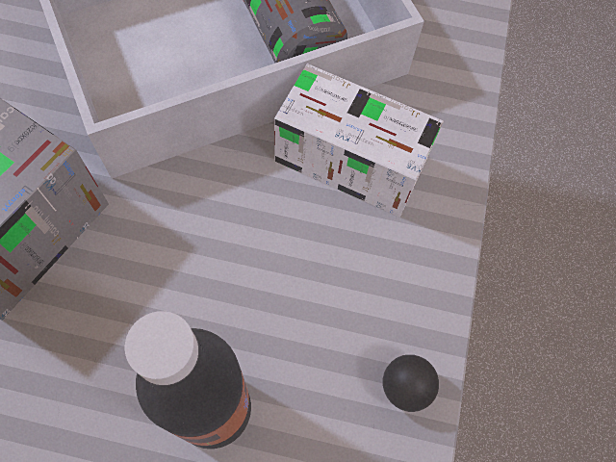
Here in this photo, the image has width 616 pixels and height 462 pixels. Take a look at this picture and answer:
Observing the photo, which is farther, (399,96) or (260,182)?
(399,96)

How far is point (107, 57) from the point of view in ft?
1.993

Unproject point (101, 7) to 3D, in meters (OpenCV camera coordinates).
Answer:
(-0.207, -0.225, 0.630)

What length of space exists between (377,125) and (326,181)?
0.256 feet

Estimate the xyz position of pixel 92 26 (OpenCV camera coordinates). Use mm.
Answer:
(-213, -202, 621)

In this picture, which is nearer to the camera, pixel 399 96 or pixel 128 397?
pixel 128 397

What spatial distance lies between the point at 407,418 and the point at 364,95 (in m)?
0.262

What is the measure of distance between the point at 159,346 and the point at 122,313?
10.06 inches

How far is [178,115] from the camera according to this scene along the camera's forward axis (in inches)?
20.48

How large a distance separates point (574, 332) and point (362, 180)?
3.283ft

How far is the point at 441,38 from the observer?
636mm

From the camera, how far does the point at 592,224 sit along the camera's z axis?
1442 millimetres

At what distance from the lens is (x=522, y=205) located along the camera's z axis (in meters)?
1.454

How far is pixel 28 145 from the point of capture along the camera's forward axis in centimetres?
46.2

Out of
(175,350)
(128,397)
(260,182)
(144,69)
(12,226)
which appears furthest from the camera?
(144,69)

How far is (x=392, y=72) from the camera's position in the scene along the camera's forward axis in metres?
0.602

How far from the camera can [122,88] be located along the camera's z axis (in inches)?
23.41
